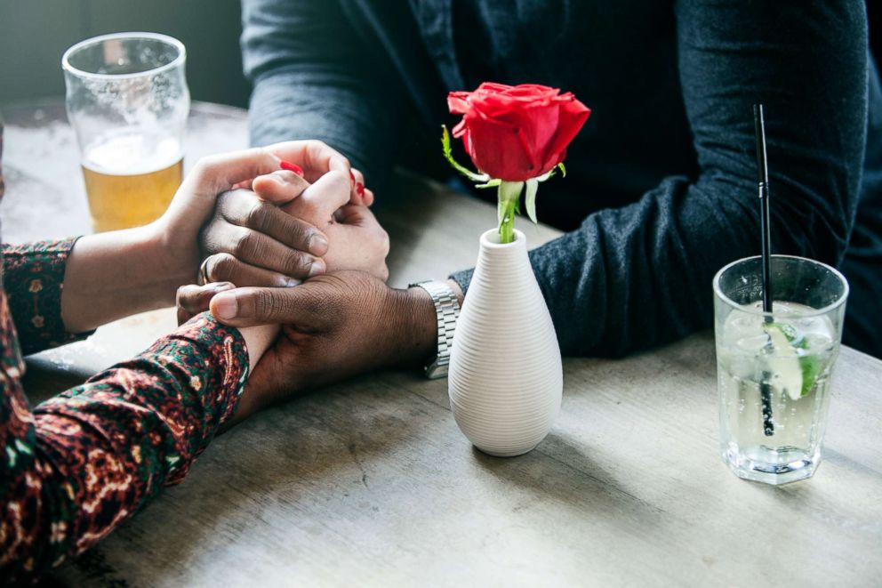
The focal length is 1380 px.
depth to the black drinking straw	0.743 meters
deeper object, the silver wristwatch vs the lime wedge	the silver wristwatch
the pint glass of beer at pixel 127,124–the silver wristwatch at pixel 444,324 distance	0.317 meters
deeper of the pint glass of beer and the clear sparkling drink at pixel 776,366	the pint glass of beer
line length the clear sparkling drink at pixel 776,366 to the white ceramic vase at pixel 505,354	0.144 meters
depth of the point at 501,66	1.118 meters
